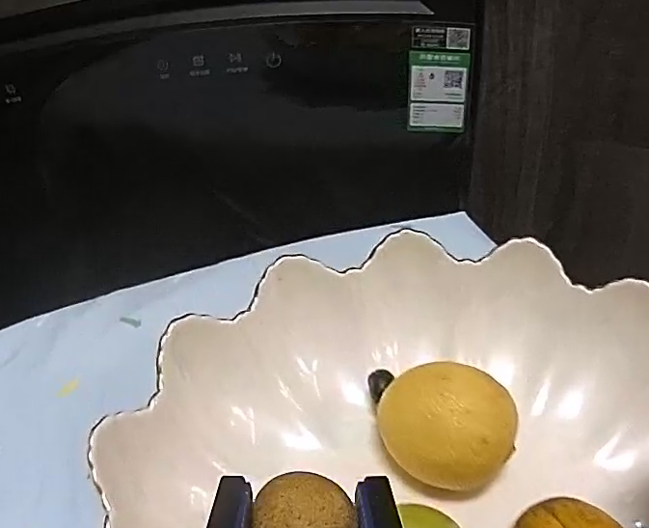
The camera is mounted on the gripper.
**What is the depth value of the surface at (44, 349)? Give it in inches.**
It's about 13.1 in away.

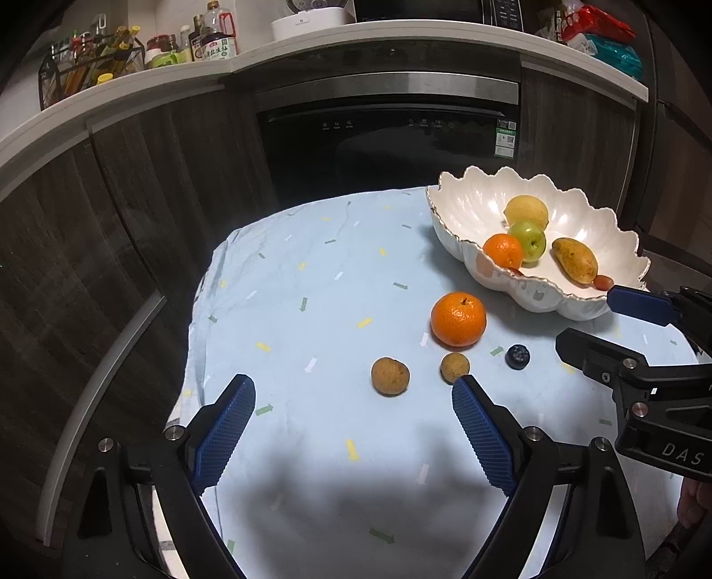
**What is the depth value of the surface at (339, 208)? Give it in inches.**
It's about 16.1 in away.

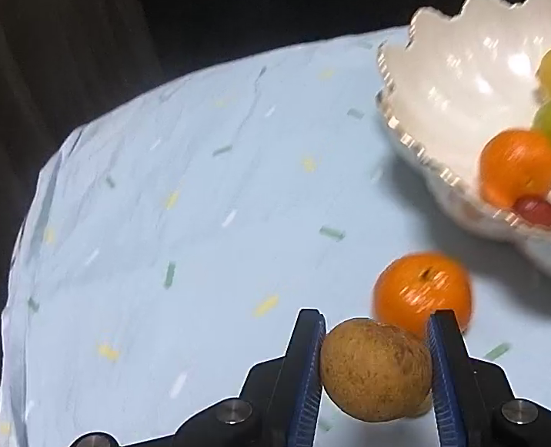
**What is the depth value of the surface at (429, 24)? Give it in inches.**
It's about 12.0 in away.

